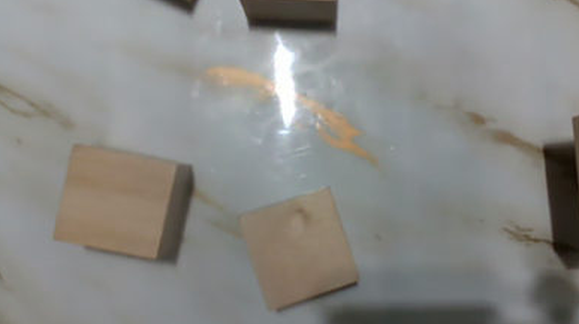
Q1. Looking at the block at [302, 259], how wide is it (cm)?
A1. approximately 4.8 cm

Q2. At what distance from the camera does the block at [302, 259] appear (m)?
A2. approximately 0.335 m

